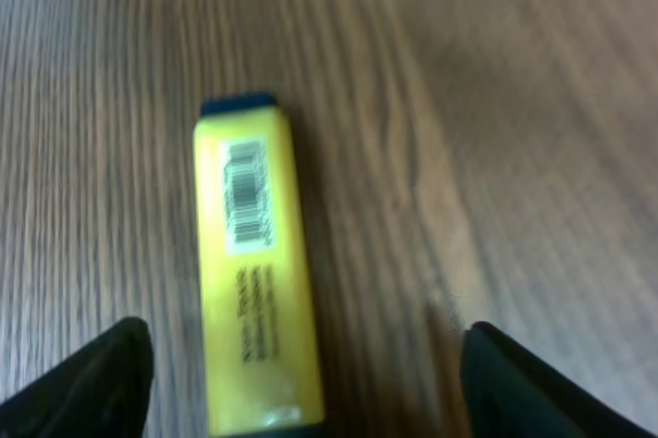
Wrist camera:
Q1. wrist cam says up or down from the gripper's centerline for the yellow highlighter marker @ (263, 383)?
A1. Shift down, then it points at the yellow highlighter marker @ (263, 383).

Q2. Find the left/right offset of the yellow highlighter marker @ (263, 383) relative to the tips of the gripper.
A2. Just about 1.0 centimetres left.

